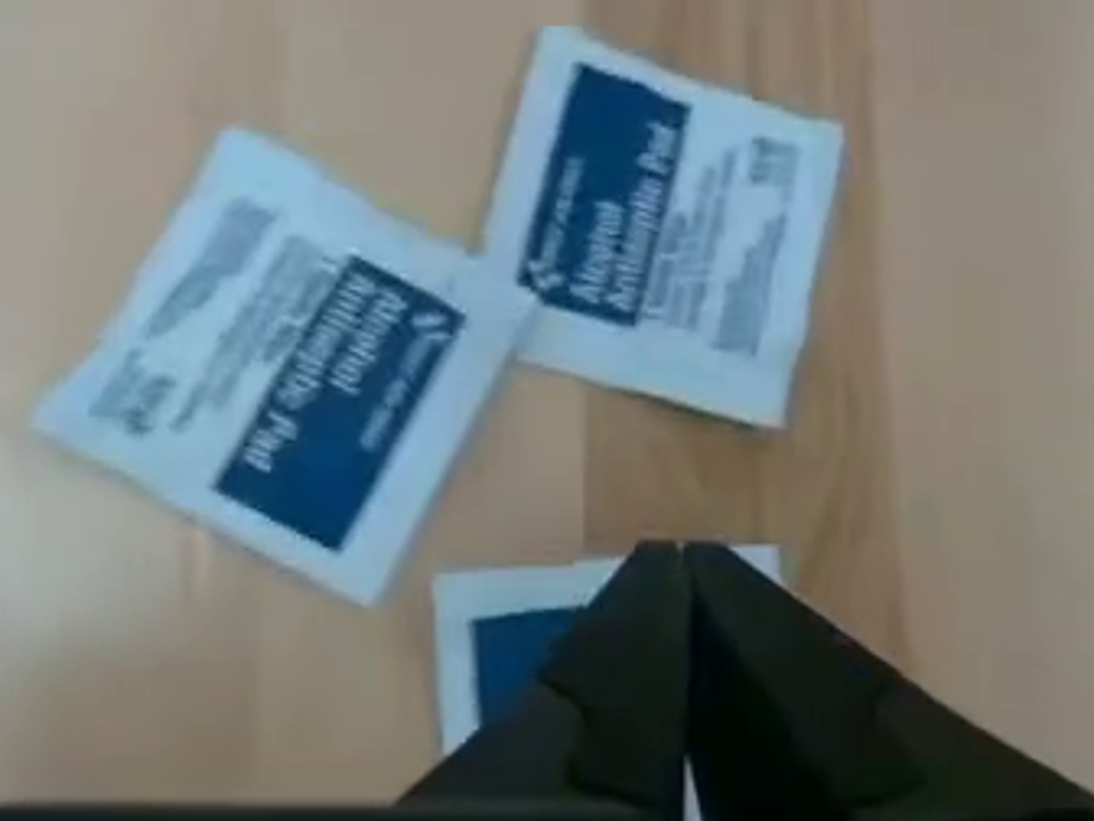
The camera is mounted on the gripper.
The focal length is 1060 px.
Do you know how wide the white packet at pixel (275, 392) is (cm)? 4.8
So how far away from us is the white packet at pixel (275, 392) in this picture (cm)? 14.1
